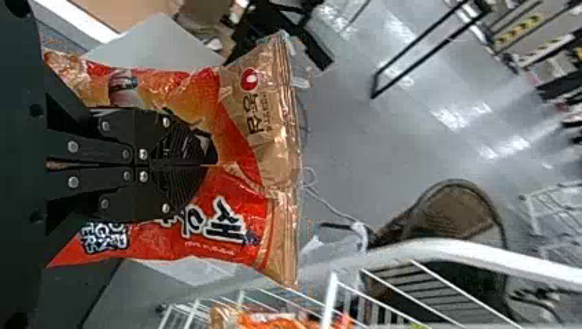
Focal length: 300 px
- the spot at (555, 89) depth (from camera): 4303 mm
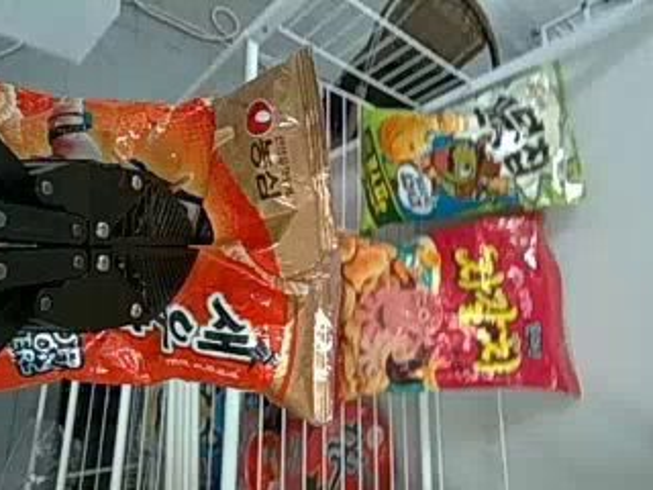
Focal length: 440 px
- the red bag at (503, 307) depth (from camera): 402 mm
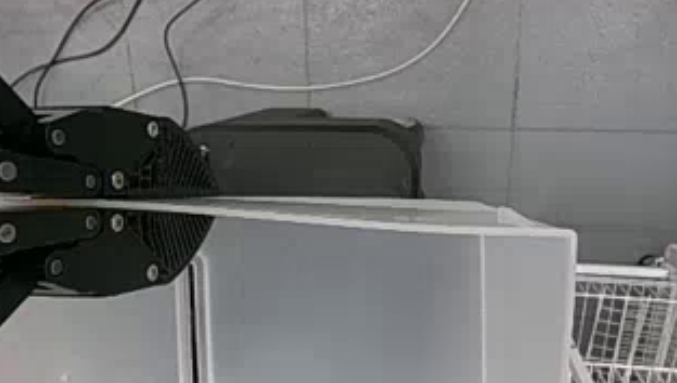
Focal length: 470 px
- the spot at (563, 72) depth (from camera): 861 mm
